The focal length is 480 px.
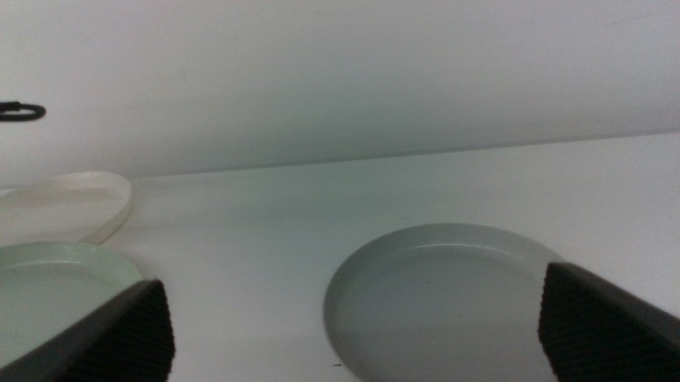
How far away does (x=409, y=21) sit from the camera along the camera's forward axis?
0.565 m

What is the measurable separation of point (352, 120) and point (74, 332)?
558mm

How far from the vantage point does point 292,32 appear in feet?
1.884

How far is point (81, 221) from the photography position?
0.526 metres

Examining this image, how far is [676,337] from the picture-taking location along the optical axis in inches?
3.51

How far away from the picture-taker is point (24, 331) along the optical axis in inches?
14.68

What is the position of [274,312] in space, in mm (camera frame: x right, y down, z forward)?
(-45, 92, 371)

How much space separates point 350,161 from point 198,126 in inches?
8.22

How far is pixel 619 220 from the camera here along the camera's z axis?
1.429 feet

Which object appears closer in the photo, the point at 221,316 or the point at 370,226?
the point at 221,316

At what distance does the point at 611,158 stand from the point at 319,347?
41.5 centimetres

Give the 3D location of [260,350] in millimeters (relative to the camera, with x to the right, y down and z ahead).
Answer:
(-51, 110, 337)

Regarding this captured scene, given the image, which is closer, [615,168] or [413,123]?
[615,168]

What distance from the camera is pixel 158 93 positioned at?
616 millimetres

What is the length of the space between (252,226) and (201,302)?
0.380 feet

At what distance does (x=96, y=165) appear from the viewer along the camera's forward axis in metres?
0.668

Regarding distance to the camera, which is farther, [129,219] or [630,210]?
[129,219]
